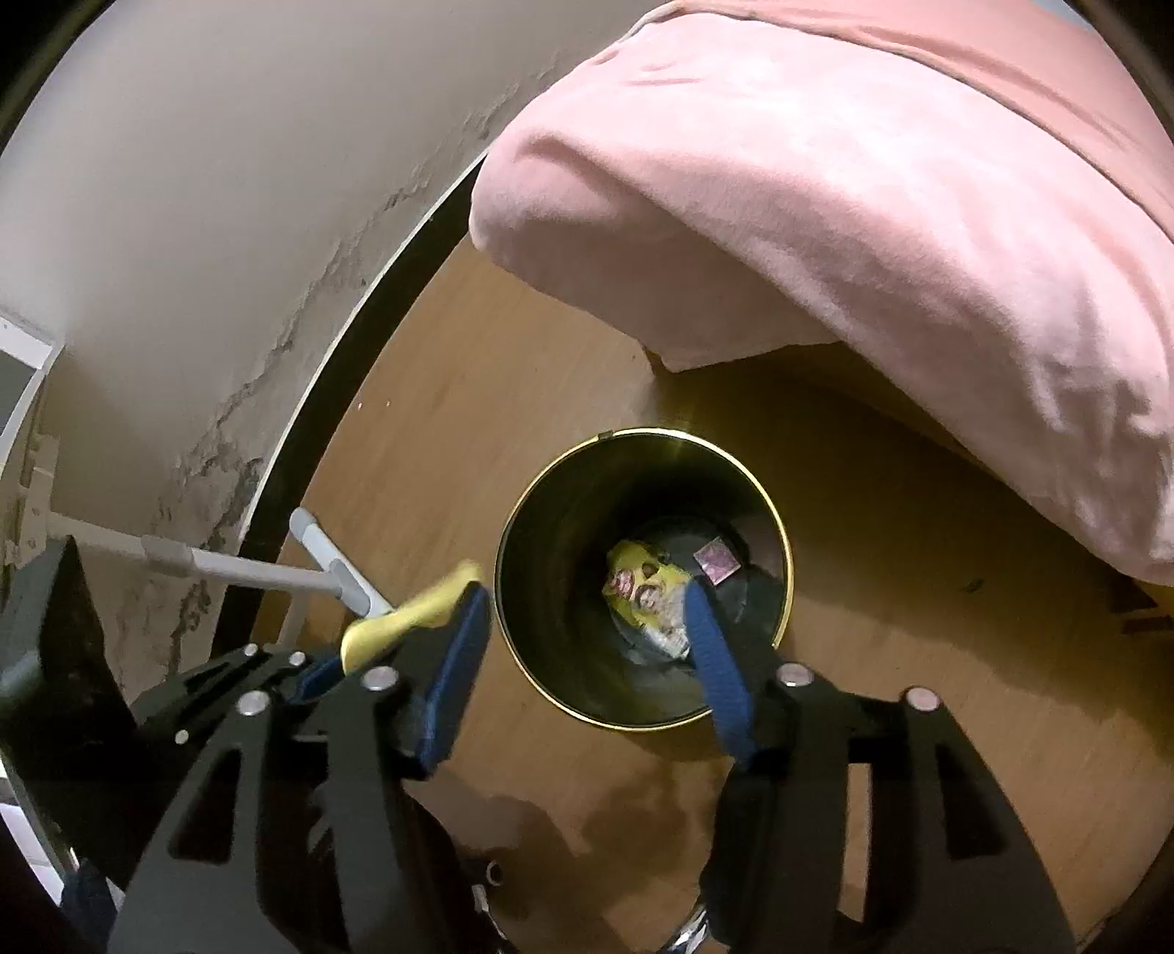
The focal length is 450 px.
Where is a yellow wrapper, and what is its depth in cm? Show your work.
Location: (638, 580)
Opposite edges: (629, 626), (679, 566)
Apparent size = sqrt((679 - 629)^2 + (626 - 566)^2) = 78 px
Physical size: about 9.8 cm
Distance = focal length * physical size / apparent size = 450 * 9.8 / 78 = 56.5 cm
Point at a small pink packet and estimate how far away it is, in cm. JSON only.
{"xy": [717, 559], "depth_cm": 53.9}
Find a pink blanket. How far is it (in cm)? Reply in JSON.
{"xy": [879, 221], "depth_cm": 15.0}
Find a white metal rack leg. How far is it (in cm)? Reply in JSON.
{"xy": [321, 559], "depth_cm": 73.8}
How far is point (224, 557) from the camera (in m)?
0.46
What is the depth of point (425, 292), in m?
0.88
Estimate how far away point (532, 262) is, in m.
0.30
